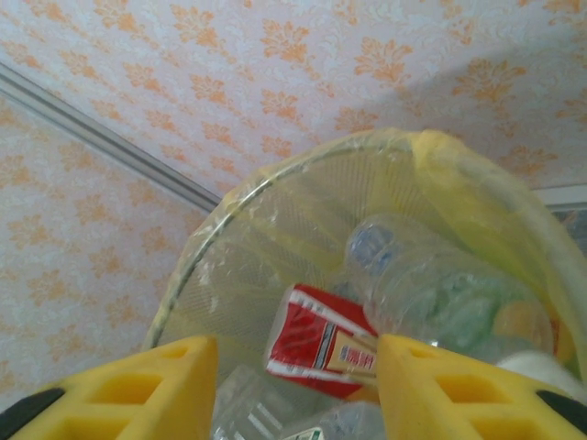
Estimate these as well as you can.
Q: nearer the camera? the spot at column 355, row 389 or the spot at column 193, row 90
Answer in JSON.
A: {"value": "spot at column 355, row 389"}
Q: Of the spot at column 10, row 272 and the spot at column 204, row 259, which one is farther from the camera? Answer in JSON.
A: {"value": "spot at column 10, row 272"}
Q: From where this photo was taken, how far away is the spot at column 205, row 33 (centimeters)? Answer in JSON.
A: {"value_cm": 36.3}
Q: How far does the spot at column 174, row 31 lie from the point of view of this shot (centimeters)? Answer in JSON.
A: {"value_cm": 37.4}
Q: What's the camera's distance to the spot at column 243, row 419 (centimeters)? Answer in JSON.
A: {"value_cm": 23.7}
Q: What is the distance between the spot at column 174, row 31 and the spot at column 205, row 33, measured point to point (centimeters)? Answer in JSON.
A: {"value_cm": 3.8}
